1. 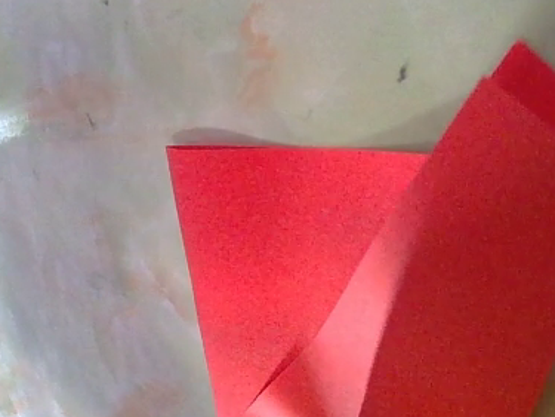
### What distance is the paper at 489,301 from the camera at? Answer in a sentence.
The depth of the paper at 489,301 is 2.5 inches.

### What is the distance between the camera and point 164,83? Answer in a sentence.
Looking through the camera, point 164,83 is about 4.2 inches away.

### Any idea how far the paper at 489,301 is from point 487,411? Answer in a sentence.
A string stretched from the paper at 489,301 to point 487,411 would measure 0.6 inches.

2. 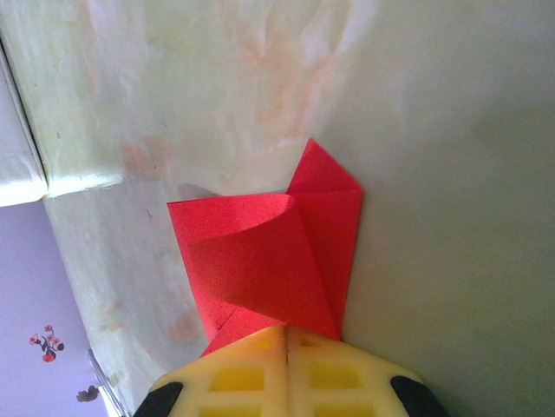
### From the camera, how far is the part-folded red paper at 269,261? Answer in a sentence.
The camera is separated from the part-folded red paper at 269,261 by 3.4 inches.

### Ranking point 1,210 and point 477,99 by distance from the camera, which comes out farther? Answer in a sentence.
Depth comparison of point 1,210 and point 477,99: the farther is point 1,210.

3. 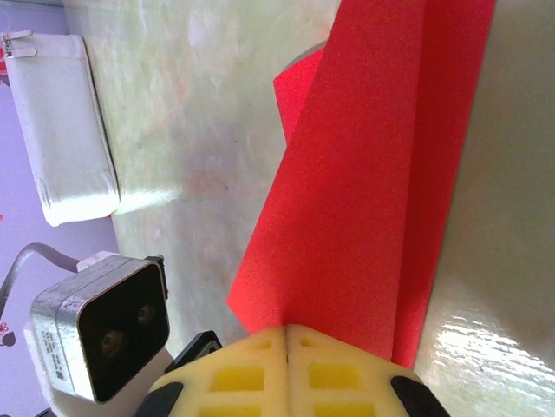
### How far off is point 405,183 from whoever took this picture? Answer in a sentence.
Point 405,183 appears at a camera distance of 3.5 inches.

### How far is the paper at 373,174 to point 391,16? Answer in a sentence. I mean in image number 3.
The 3D distance between the paper at 373,174 and point 391,16 comes to 1.5 inches.

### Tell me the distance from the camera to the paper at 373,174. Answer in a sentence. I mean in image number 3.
The camera sees the paper at 373,174 at a depth of 3.6 inches.

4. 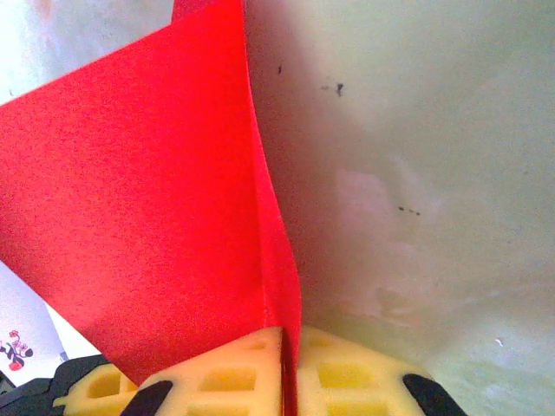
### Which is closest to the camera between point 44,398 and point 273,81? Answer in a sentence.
Looking at point 44,398 and point 273,81, what sits nearer the lens is point 273,81.

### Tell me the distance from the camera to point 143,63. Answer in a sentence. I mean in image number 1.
Point 143,63 has a depth from the camera of 4.4 inches.

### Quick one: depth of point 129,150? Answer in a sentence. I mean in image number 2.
In camera coordinates, point 129,150 has a depth of 6.2 inches.

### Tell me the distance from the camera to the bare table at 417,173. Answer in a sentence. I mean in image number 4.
The bare table at 417,173 appears at a camera distance of 2.6 inches.

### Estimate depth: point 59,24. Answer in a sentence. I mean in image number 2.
Point 59,24 appears at a camera distance of 7.4 inches.

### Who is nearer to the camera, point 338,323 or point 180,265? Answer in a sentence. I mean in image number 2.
Between point 338,323 and point 180,265, the lens is nearest to point 338,323.

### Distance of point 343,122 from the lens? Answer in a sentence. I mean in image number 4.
The range from the camera to point 343,122 is 2.8 inches.

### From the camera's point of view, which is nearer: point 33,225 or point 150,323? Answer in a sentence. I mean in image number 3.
Of point 33,225 and point 150,323, nearest the camera position is point 150,323.

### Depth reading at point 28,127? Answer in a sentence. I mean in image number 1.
The distance between the lens and point 28,127 is 6.8 inches.

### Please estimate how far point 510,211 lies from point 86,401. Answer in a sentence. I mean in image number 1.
As the crow flies, point 510,211 to point 86,401 is 7.4 inches.

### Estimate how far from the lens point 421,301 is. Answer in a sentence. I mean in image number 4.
The distance between the lens and point 421,301 is 2.9 inches.

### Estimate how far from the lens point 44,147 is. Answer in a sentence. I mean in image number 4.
Seen from the camera, point 44,147 lies at a depth of 2.9 inches.

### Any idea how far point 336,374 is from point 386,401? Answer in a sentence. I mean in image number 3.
A string stretched from point 336,374 to point 386,401 would measure 0.7 inches.

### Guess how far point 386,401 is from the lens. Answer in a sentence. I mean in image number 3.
The z-distance from the camera to point 386,401 is 2.2 inches.

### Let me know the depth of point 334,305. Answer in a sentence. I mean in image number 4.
The range from the camera to point 334,305 is 3.6 inches.

